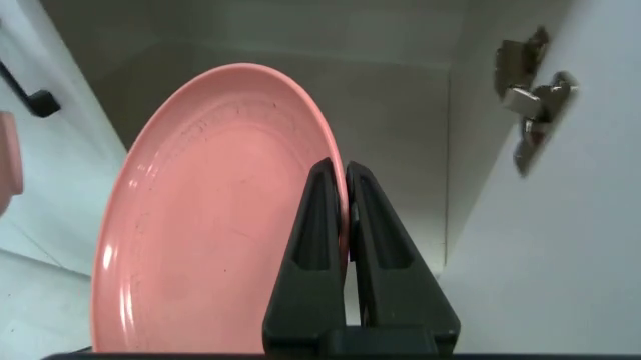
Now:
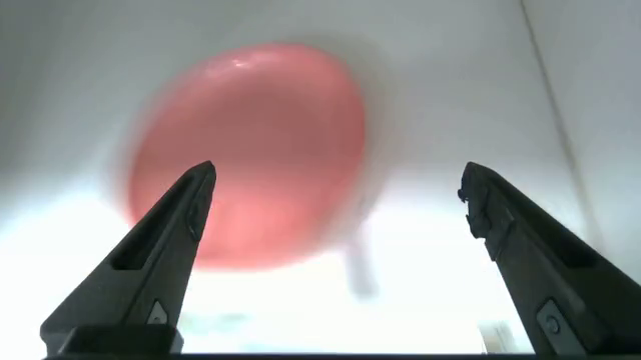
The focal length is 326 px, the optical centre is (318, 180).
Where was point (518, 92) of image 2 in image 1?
[436, 174]
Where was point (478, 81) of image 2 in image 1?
[422, 166]
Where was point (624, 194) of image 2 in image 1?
[453, 209]
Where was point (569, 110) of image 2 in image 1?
[449, 183]
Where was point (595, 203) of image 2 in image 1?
[448, 215]
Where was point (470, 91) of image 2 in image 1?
[417, 169]
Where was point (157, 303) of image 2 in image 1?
on the gripper
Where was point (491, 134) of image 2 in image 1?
[421, 187]
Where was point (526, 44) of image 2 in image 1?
[444, 156]
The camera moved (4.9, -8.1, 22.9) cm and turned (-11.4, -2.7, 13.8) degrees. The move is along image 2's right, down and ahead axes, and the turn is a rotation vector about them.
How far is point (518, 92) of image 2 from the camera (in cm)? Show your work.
Match in image 1: (436, 174)
Lens distortion: small
With the camera's turn undone = (436, 174) rotated by (11.4, 2.7, -13.8) degrees = (445, 76)
Disparity in x = 445 - 518 = -73 px
Pixels from centre = 445 - 318 = 127 px
Depth = (focal length × move right - pixels from centre × move ahead) / disparity = (326 × 4.9 - 127 × 22.9) / (-73) = (1597.4 - 2908.3) / (-73) = -1310.9 / (-73) = 18.0 cm
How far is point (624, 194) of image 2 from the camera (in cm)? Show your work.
Match in image 1: (453, 209)
Lens distortion: small
With the camera's turn undone = (453, 209) rotated by (11.4, 2.7, -13.8) degrees = (468, 108)
Disparity in x = 468 - 624 = -156 px
Pixels from centre = 468 - 318 = 150 px
Depth = (focal length × move right - pixels from centre × move ahead) / disparity = (326 × 4.9 - 150 × 22.9) / (-156) = (1597.4 - 3435) / (-156) = -1837.6 / (-156) = 11.8 cm
